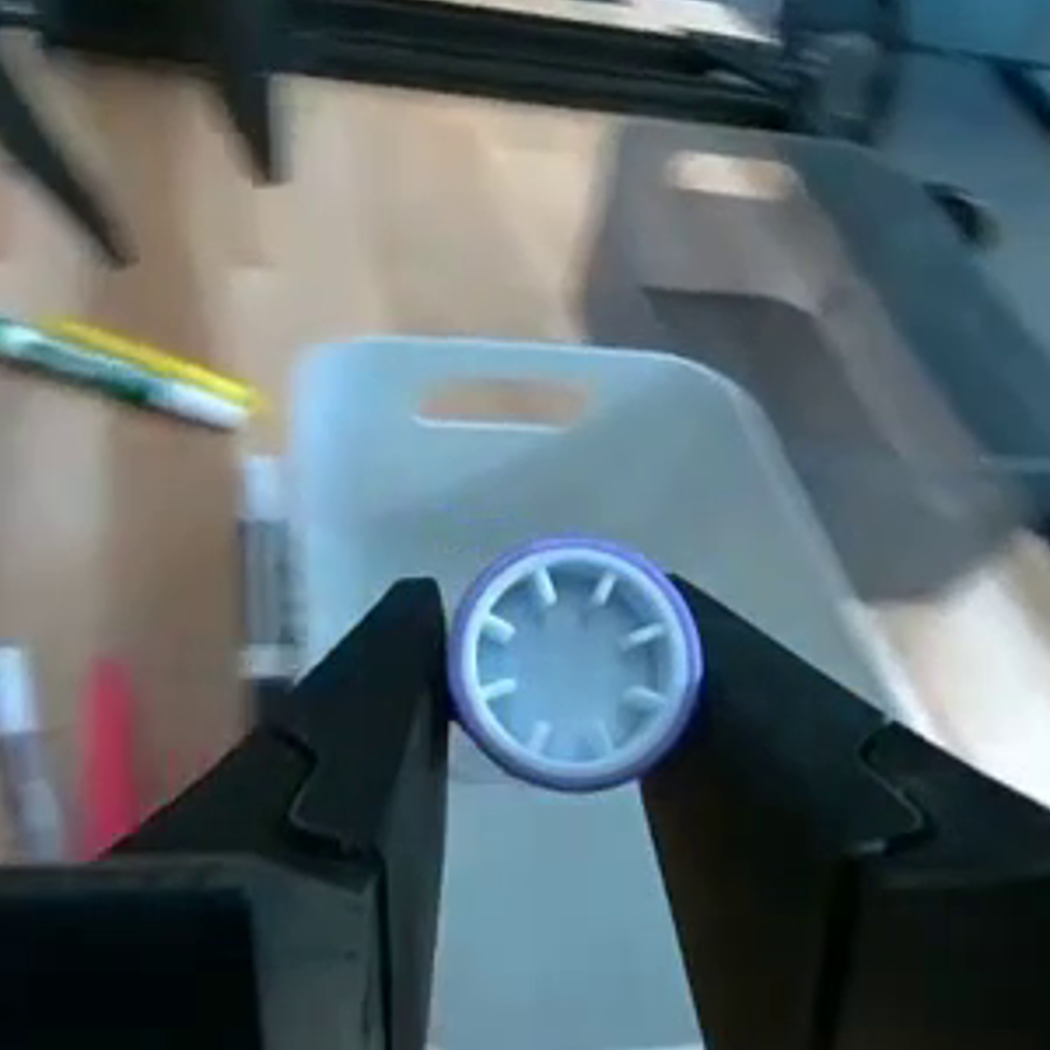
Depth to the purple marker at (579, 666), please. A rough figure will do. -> 0.09 m
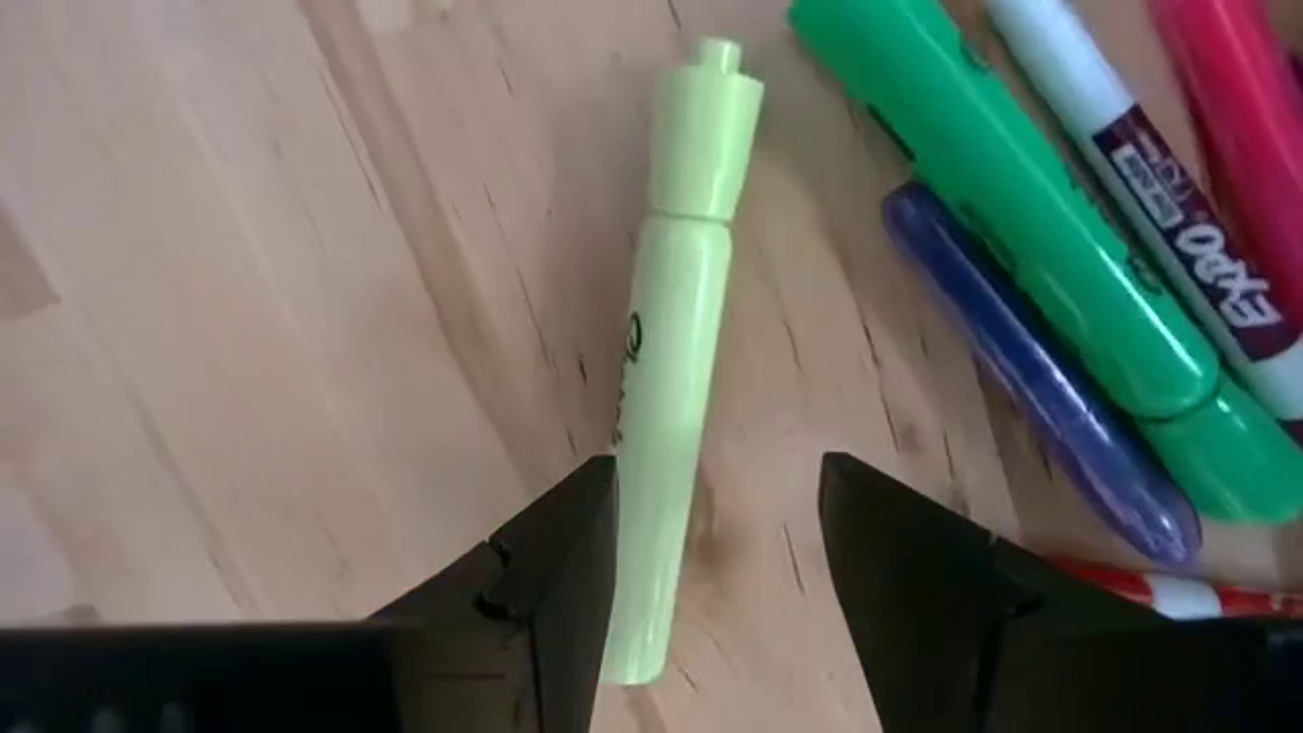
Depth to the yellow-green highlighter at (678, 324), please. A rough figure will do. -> 0.11 m
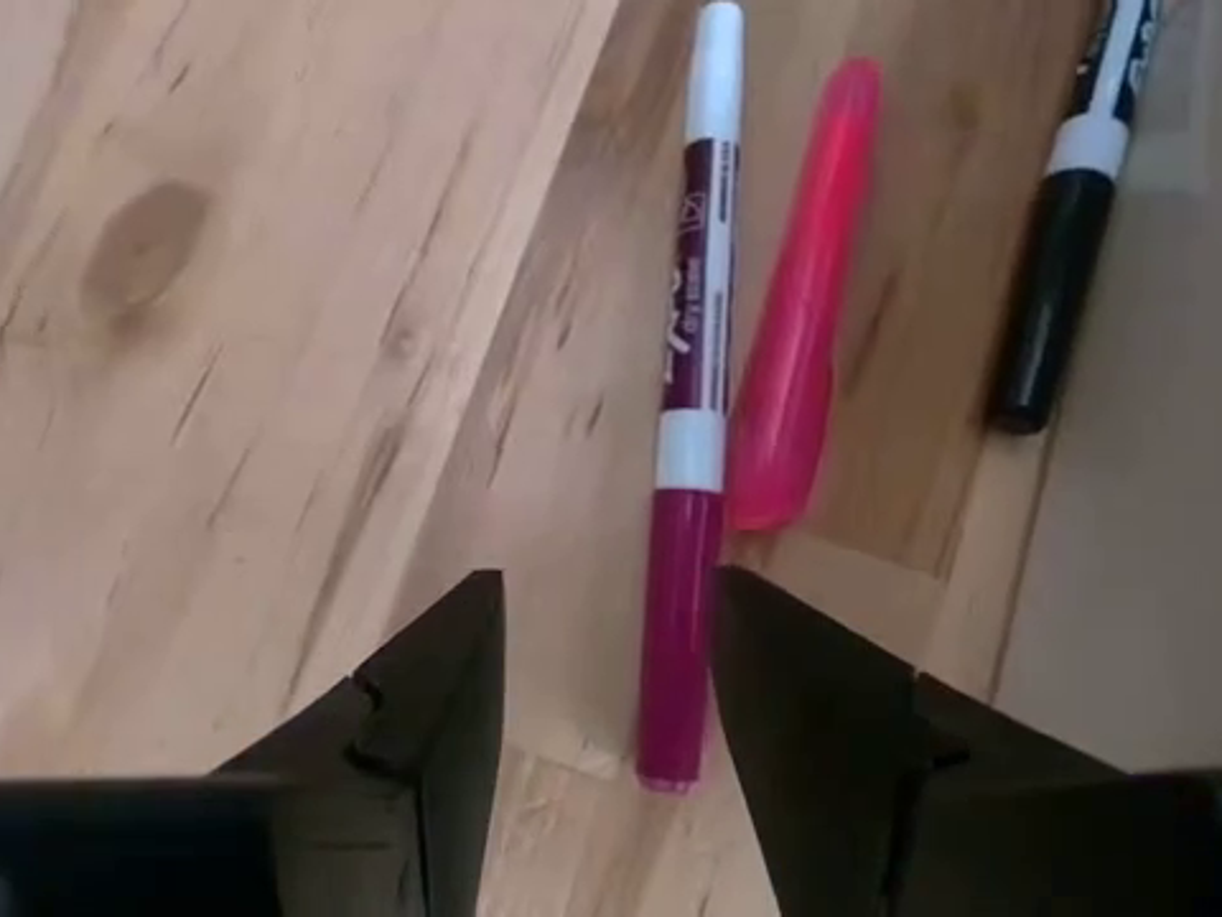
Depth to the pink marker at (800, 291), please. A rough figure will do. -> 0.14 m
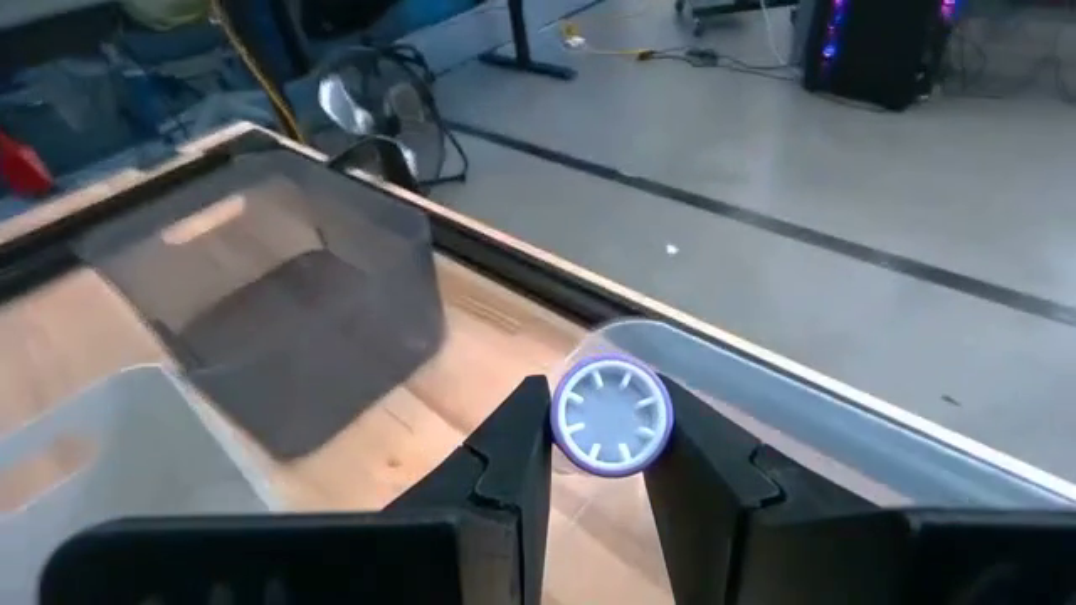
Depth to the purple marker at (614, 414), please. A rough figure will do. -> 0.09 m
